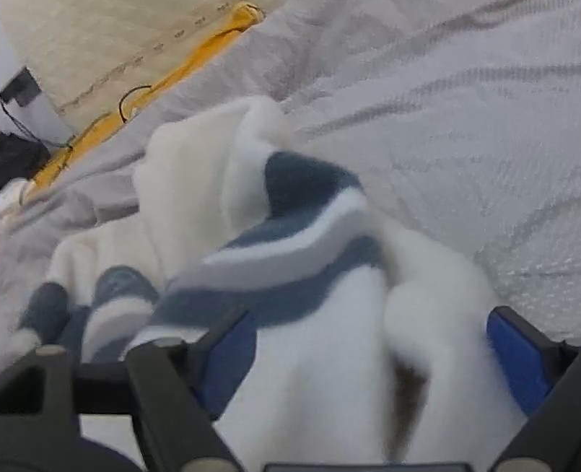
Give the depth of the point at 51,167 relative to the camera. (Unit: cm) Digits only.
112.5
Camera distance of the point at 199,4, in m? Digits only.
1.006
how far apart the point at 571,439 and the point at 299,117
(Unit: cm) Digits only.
59.0
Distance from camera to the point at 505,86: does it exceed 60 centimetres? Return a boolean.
False
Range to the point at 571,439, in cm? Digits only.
6.0
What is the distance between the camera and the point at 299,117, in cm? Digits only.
62.5
